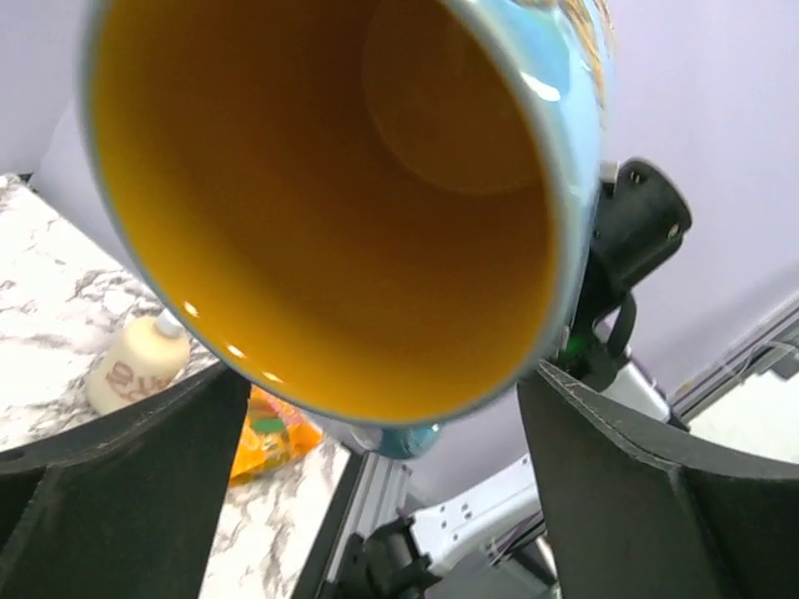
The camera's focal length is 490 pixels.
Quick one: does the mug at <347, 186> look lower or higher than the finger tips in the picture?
higher

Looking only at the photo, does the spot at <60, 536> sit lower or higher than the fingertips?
lower

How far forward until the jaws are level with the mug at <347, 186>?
about 1.5 in

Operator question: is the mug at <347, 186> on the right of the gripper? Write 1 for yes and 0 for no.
0

